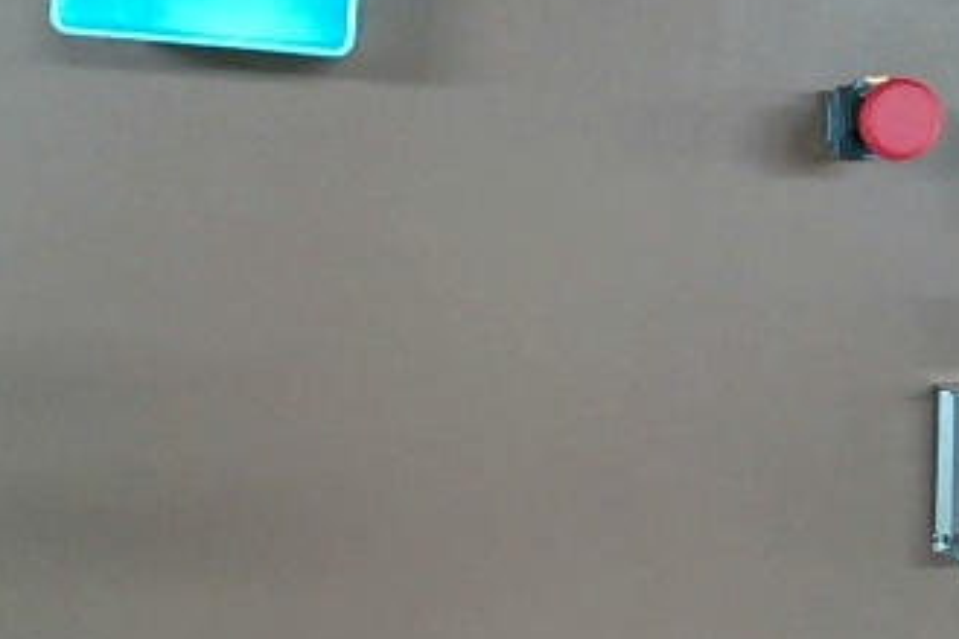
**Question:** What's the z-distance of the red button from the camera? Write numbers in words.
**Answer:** Fifty-three centimetres.

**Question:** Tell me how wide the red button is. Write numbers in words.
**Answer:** Four centimetres.

